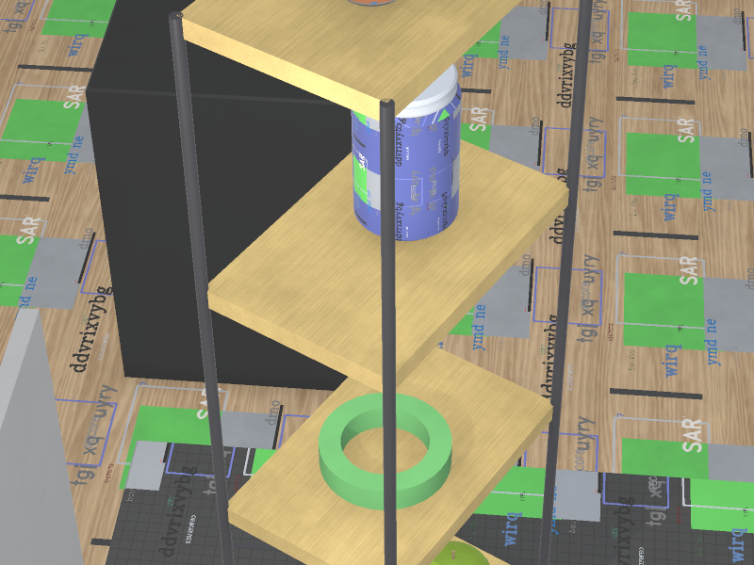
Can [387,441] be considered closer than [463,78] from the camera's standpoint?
Yes

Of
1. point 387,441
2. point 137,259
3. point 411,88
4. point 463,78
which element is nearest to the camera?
point 411,88

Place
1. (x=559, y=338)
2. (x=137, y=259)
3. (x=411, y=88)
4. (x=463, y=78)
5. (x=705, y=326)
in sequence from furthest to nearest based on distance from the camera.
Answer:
(x=463, y=78) > (x=705, y=326) > (x=137, y=259) > (x=559, y=338) > (x=411, y=88)

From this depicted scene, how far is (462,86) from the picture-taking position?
3934mm

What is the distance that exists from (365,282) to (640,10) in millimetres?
2729

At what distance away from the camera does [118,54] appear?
3.00m

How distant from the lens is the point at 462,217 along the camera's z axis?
1557 mm

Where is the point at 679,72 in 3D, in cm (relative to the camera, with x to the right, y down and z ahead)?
(60.1, -41.7, 395.9)

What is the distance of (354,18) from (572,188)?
12.72 inches

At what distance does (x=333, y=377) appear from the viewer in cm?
330.0

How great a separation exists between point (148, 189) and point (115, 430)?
446 mm

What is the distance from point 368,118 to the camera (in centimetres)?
146.1

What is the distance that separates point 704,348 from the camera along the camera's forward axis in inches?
133.53

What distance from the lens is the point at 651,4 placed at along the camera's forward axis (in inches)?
162.67

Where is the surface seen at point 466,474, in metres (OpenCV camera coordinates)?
(0.076, 0.163, 1.694)

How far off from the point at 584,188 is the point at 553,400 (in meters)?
1.99

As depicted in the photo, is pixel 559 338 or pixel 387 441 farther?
pixel 559 338

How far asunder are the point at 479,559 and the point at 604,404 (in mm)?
1465

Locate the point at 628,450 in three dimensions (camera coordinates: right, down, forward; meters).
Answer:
(0.407, 0.273, 3.223)

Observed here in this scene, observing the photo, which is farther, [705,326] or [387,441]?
[705,326]

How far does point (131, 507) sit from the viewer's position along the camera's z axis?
2.02 meters

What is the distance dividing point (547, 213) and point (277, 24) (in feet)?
1.10

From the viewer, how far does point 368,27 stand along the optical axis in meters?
1.32
